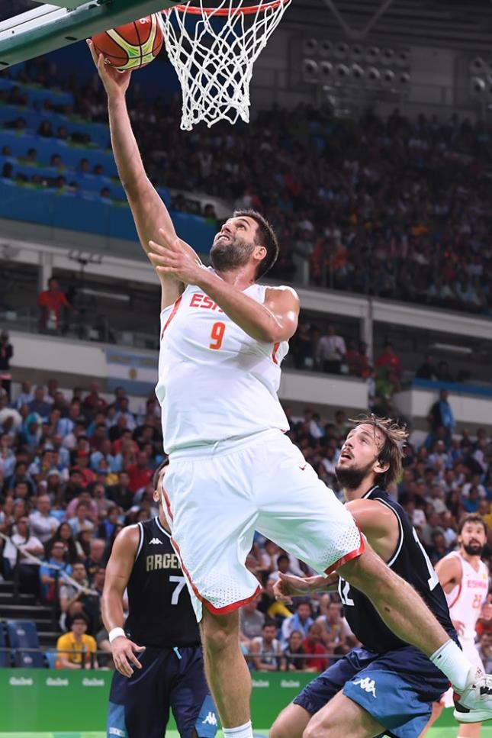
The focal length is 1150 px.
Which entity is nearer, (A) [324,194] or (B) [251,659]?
(B) [251,659]

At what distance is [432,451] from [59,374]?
730 centimetres

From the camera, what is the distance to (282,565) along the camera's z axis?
15234 millimetres

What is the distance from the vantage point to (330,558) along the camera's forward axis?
16.2ft

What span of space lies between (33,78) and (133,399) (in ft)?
27.2

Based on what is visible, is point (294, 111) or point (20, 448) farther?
point (294, 111)

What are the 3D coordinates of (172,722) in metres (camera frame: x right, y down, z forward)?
(-0.77, 3.70, 12.08)

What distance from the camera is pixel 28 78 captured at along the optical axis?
80.3ft

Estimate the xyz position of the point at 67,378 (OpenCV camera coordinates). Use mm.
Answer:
(-3173, 176, 20500)

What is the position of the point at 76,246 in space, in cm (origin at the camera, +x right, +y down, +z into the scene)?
(-306, -222, 2084)

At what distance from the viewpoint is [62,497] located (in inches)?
600

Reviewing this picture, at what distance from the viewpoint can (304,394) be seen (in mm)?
22469

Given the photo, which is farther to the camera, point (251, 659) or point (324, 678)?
point (251, 659)

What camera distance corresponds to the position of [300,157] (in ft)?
89.5

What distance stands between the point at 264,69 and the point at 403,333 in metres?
9.06

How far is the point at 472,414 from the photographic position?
24219 mm

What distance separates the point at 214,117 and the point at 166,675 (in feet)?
10.3

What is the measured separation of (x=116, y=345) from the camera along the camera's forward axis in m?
20.8

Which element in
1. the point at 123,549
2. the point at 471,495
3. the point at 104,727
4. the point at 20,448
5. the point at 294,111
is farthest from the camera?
the point at 294,111

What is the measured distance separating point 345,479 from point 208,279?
70.1 inches

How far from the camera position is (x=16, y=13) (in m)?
5.84

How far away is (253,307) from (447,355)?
69.1 ft

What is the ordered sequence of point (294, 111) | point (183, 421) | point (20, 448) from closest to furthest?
point (183, 421), point (20, 448), point (294, 111)
